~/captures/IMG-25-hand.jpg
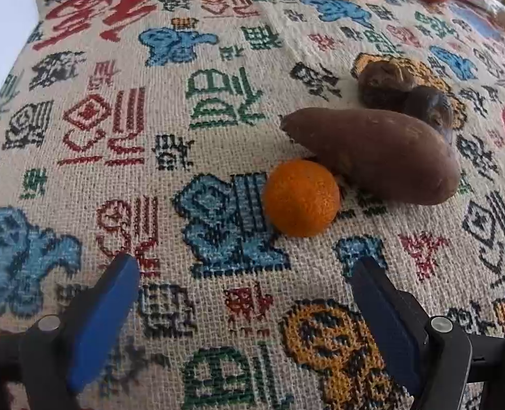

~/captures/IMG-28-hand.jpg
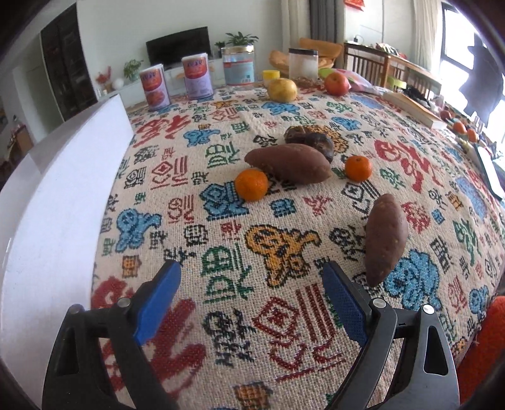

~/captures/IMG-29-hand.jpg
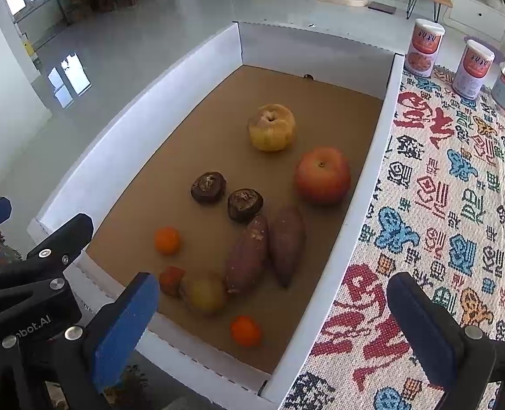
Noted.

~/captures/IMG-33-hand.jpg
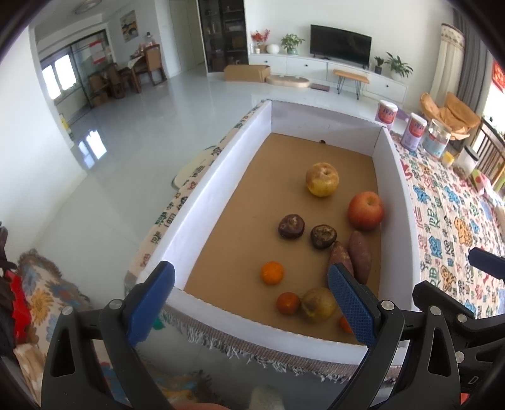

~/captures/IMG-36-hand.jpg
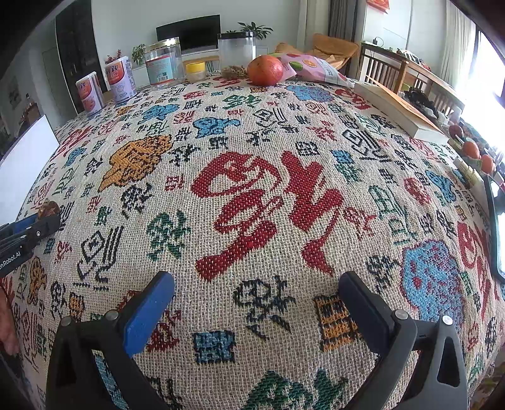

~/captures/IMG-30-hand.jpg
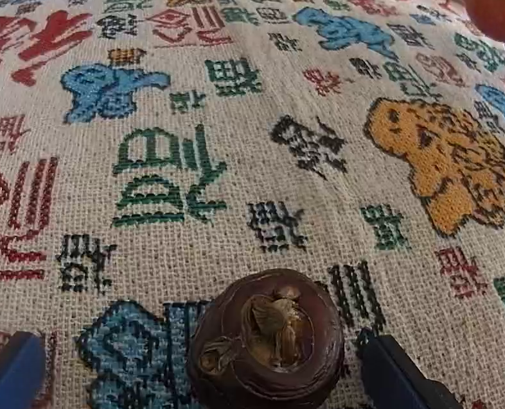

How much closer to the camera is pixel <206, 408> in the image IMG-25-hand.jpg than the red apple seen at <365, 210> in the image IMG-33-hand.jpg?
182 millimeters

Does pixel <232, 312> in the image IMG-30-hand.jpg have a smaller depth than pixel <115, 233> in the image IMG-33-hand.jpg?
Yes

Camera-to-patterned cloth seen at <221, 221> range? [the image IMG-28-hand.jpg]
Roughly 176 millimeters

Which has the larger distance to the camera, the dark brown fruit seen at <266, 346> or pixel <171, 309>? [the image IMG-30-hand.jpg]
Pixel <171, 309>

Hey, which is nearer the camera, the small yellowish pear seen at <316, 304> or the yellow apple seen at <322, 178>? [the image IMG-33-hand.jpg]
The small yellowish pear

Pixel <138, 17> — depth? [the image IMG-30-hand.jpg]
Roughly 251 millimeters

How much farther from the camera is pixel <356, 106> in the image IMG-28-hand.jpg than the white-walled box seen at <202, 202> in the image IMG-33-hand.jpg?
99 millimeters

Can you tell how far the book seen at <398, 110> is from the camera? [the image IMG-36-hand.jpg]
Roughly 237 millimeters

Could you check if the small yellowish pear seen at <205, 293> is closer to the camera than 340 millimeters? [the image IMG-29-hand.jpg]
Yes

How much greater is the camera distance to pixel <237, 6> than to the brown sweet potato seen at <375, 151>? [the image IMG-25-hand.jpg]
Roughly 114 millimeters

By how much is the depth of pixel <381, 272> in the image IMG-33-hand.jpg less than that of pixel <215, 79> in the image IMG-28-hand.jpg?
1966 millimeters

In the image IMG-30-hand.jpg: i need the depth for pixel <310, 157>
Roughly 167 millimeters

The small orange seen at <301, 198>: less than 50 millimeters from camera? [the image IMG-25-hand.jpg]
No

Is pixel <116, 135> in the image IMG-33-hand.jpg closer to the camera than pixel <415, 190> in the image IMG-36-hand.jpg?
No

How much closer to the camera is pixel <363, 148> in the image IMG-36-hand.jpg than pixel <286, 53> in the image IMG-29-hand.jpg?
234 millimeters

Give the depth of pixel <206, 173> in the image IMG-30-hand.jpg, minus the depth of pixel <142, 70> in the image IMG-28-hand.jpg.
-177 millimeters

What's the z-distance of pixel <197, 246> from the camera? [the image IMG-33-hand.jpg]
Roughly 286 millimeters

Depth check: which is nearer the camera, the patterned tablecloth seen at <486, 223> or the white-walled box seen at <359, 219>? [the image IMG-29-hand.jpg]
The white-walled box

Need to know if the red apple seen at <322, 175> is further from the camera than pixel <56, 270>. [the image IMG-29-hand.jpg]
Yes

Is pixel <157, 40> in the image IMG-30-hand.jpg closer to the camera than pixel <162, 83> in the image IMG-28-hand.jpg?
Yes

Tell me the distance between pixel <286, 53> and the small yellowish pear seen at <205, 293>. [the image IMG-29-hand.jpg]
Roughly 410 millimeters

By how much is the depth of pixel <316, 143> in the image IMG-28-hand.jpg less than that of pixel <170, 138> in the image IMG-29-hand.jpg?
197 millimeters

